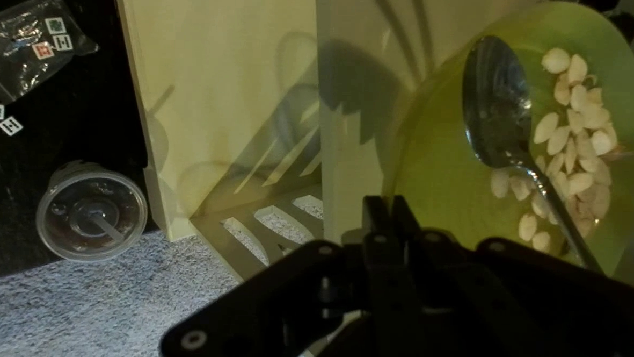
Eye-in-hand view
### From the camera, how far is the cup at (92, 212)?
The estimated depth of the cup at (92, 212) from the camera is 14.5 inches.

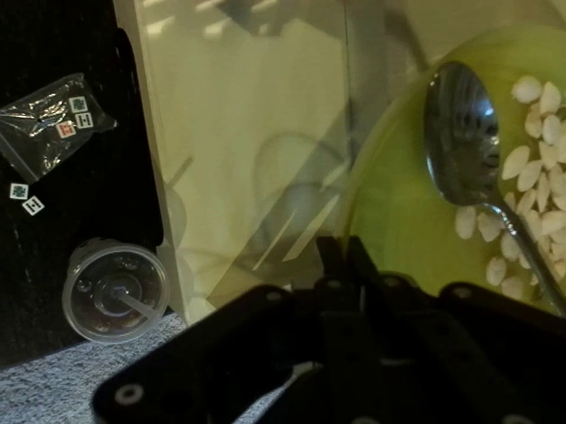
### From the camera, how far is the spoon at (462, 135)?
The estimated depth of the spoon at (462, 135) from the camera is 7.5 inches.

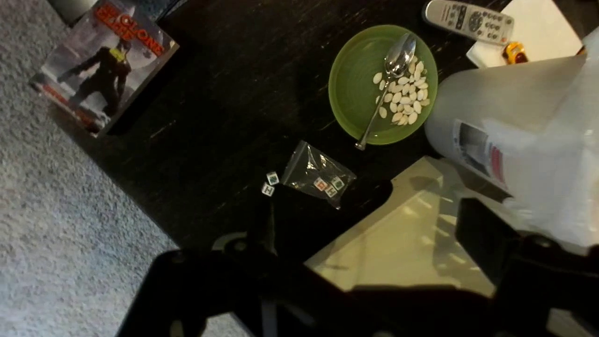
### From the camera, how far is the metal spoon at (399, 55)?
The estimated depth of the metal spoon at (399, 55) from the camera is 21.2 inches.

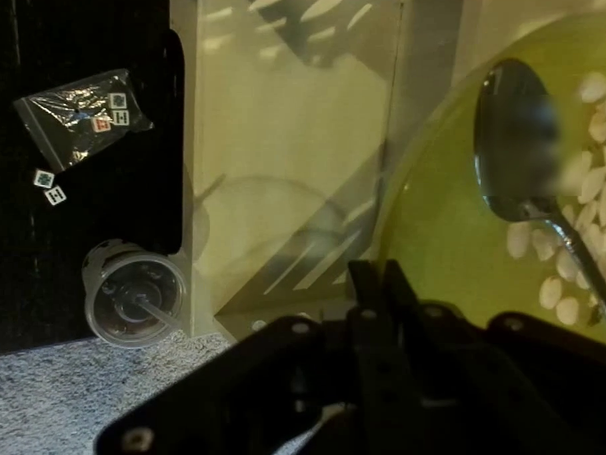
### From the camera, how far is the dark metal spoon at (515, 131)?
The estimated depth of the dark metal spoon at (515, 131) from the camera is 7.5 inches.

